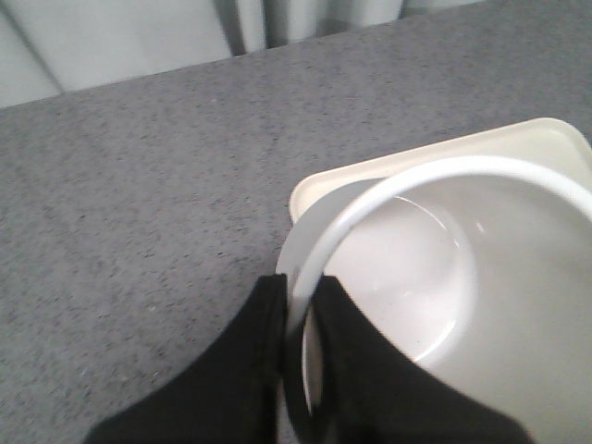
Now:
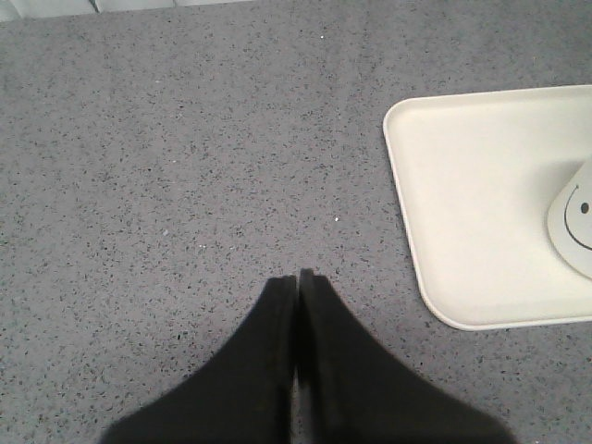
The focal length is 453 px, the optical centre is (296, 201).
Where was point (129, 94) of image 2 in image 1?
[26, 208]
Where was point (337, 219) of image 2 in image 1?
hidden
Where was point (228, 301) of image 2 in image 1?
hidden
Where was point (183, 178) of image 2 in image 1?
[99, 298]
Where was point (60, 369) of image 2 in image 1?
out of view
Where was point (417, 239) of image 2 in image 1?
hidden
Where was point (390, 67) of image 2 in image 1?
[292, 136]
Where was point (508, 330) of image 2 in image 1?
hidden
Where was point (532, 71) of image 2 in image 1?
[423, 123]
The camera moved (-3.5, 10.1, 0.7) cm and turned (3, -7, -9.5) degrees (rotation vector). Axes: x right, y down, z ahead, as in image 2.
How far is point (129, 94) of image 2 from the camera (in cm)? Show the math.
In image 1: (26, 208)
Lens distortion: small
With the camera's turn undone = (26, 208) rotated by (-3, 7, 9.5) degrees = (97, 193)
Parallax in y = 193 − 94 = 99 px
Pixels from centre = 193 − 201 = -8 px
Depth = (focal length × move down − pixels from centre × move ahead) ÷ parallax = (453 × 10.1 − (-8) × 0.7) ÷ 99 = (4575.3 − (-5.6)) ÷ 99 = 4580.9 ÷ 99 = 46.3 cm
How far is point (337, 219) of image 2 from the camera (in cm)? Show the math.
In image 1: hidden, so can't triangulate
Depth ≈ 38.4 cm
